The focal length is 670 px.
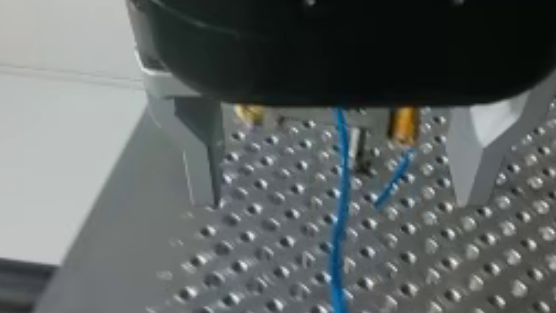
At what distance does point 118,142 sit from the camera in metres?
1.50

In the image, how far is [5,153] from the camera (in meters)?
1.45

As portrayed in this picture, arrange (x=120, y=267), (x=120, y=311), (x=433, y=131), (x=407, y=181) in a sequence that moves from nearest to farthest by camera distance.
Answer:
(x=120, y=311) → (x=120, y=267) → (x=407, y=181) → (x=433, y=131)

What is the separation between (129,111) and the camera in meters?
1.59

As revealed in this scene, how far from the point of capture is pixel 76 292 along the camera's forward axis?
1.005 ft

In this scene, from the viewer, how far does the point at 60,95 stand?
5.304ft

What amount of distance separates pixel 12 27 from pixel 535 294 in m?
1.51

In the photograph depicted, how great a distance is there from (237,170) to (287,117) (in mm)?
56

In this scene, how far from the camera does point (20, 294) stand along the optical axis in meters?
0.34

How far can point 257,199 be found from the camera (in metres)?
0.36

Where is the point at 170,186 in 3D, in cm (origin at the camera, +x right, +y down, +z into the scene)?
(-5.8, 1.6, 36.4)

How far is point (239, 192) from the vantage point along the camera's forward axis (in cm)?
36.5

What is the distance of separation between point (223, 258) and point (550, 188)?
18.9cm

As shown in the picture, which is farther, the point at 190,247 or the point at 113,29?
the point at 113,29

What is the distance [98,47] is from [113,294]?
1.36 metres

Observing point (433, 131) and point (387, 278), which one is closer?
point (387, 278)

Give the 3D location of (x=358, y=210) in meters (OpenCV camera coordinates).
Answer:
(0.043, 0.029, 0.358)
